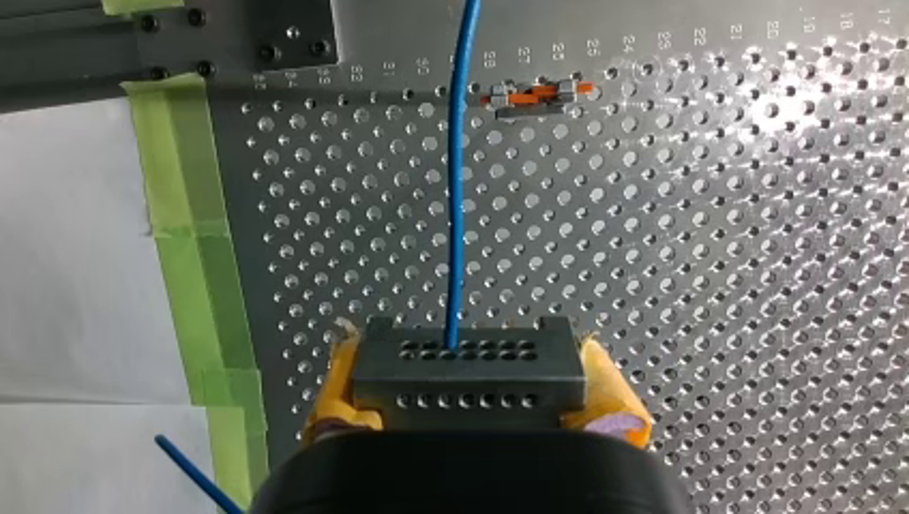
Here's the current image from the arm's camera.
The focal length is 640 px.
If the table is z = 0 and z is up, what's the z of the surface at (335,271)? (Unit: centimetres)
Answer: 0.0 centimetres
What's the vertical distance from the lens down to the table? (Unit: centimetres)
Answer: 40.0 centimetres
